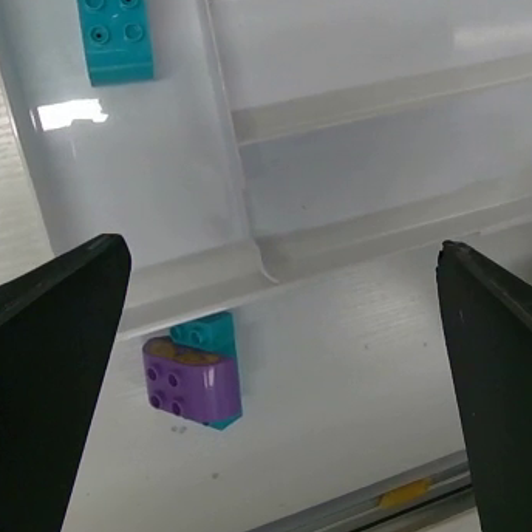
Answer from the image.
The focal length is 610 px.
Prompt: In a vertically flipped version of this photo, is the tray located at (402,62) on the left or right?
Response: right

Prompt: Hooking the tray located at (402,62) and towing it rightward across the picture would take it which way, toward the centre or away from the centre?
Response: away from the centre

